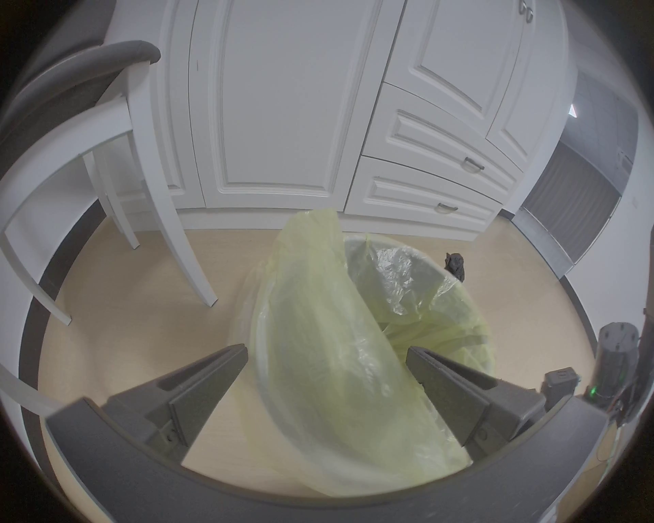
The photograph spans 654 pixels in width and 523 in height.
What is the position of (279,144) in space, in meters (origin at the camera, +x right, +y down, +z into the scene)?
(-0.106, -0.268, 0.348)

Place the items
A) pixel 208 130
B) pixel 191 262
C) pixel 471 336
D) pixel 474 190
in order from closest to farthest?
1. pixel 471 336
2. pixel 191 262
3. pixel 208 130
4. pixel 474 190

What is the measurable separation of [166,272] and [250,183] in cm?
32.3

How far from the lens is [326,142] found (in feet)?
1.19

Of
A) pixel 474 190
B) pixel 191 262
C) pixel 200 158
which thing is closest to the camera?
pixel 191 262

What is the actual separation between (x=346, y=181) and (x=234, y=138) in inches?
11.68

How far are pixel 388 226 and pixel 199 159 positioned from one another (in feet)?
2.01

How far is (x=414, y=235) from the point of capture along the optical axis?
2.223ft

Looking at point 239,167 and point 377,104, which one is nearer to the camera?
point 377,104

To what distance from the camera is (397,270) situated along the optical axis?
20.7 centimetres

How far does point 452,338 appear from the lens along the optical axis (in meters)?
0.17

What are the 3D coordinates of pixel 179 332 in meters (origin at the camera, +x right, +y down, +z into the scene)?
(-0.304, 0.144, 0.284)

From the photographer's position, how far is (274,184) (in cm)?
42.5

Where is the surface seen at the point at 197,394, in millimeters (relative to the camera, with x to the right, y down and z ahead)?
(-49, 50, 47)

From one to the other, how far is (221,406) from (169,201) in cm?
33.2

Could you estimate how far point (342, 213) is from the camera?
54.1 cm

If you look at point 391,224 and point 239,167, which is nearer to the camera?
point 239,167

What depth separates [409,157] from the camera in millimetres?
411

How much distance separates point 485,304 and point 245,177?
87.8 cm

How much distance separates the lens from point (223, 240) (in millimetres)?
475

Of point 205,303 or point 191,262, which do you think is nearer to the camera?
point 191,262

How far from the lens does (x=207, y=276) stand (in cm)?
38.7

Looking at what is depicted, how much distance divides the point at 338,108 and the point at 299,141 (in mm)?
115
